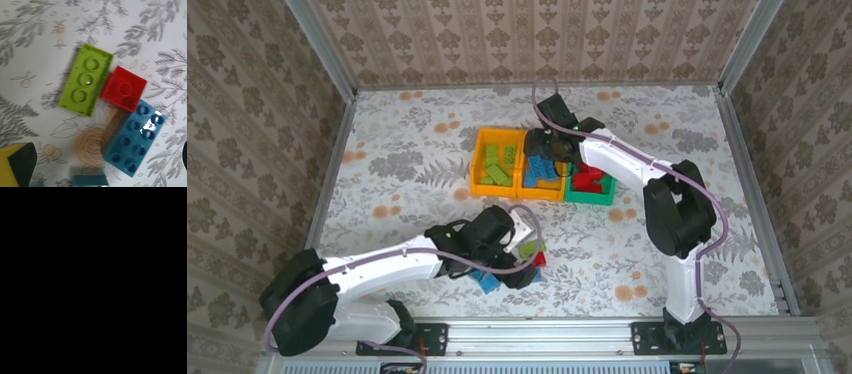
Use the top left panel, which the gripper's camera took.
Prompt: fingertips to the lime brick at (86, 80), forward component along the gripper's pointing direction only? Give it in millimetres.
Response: about 65 millimetres

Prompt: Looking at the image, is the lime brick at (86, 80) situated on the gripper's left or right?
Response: left

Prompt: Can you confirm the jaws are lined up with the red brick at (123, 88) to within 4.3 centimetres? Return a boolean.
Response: true

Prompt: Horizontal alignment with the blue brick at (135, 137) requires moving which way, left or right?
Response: right

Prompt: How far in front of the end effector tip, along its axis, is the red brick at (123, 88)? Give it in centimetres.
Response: about 5.6 centimetres

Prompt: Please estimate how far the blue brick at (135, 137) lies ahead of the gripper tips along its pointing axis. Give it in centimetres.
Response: about 3.5 centimetres

